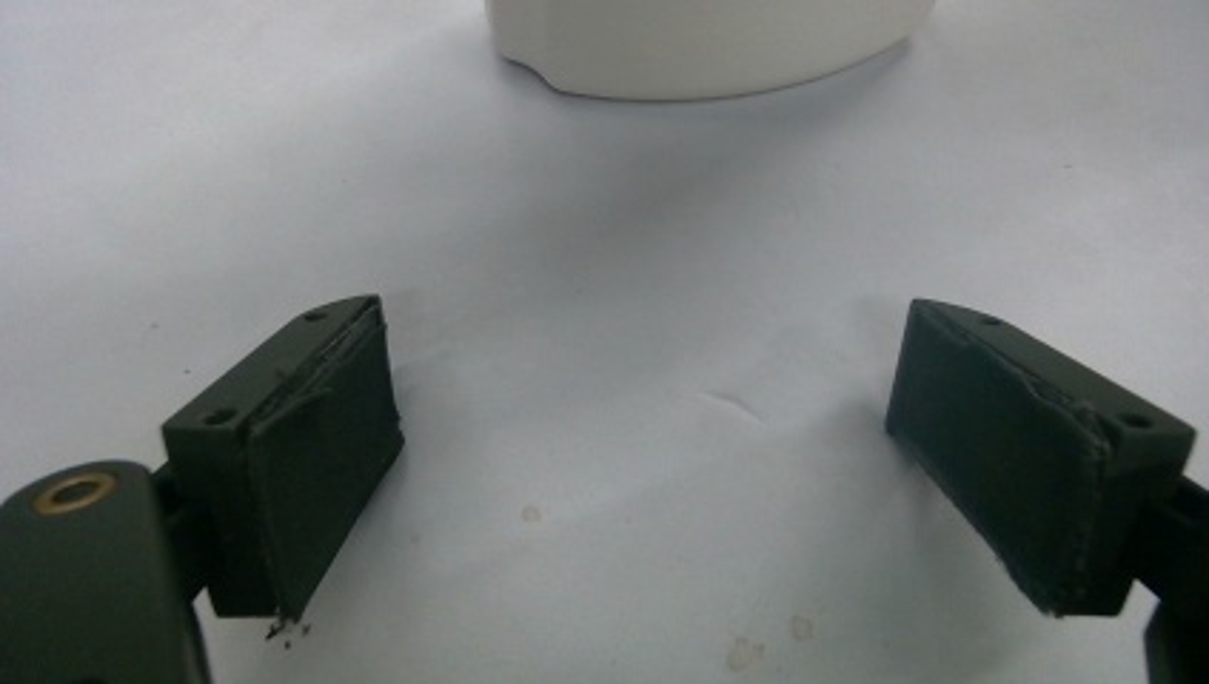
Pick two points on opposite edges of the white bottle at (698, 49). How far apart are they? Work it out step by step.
Actual span ≈ 8.6 cm
Edge pixels: (500, 49), (882, 49)
Span in pixels = 882 − 500 = 382 px
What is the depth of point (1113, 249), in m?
0.120
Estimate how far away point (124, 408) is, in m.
0.103
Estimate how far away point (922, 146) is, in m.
0.130
